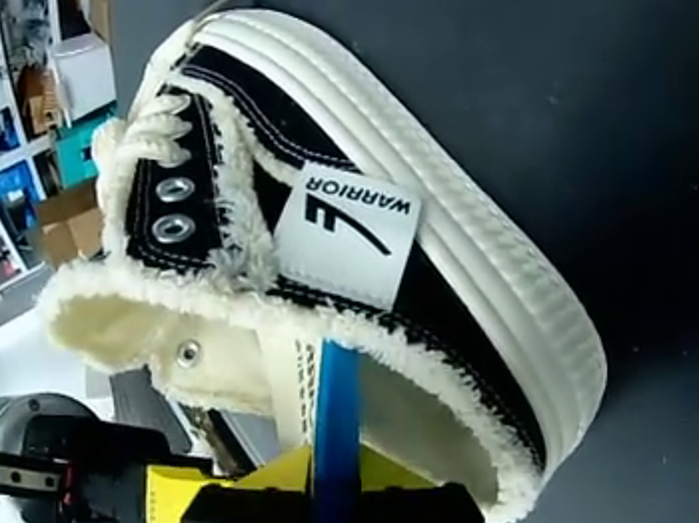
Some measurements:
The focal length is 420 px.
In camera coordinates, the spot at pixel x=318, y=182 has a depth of 0.112 m.
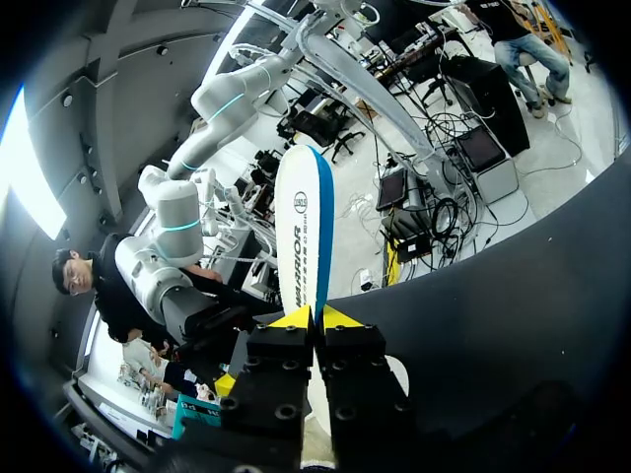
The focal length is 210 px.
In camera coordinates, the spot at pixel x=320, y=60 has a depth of 0.574 m.
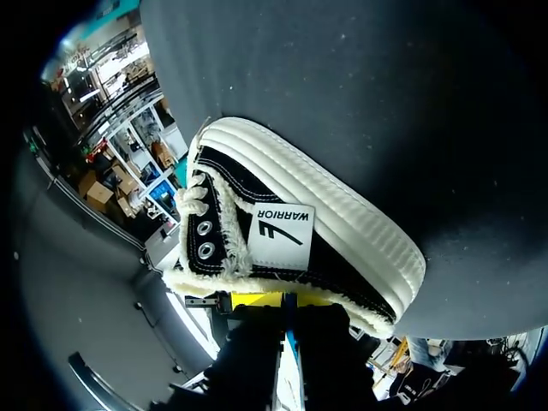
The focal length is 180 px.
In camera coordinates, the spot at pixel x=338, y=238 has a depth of 0.090 m.
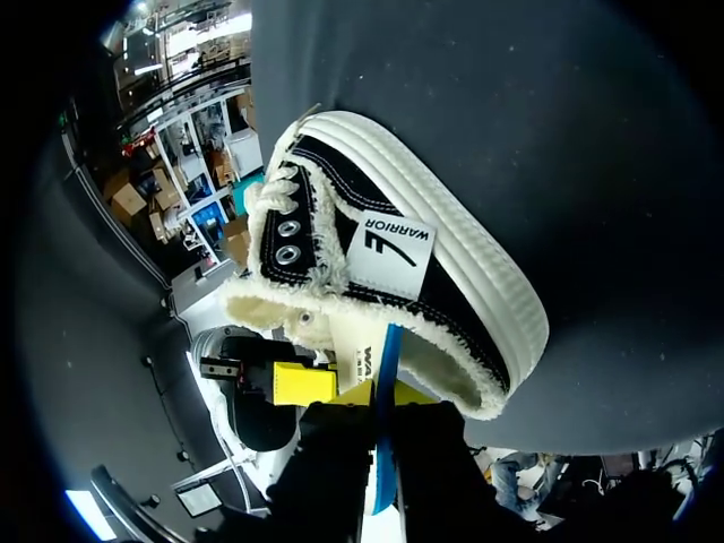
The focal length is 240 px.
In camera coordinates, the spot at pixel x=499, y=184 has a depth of 0.088 m.
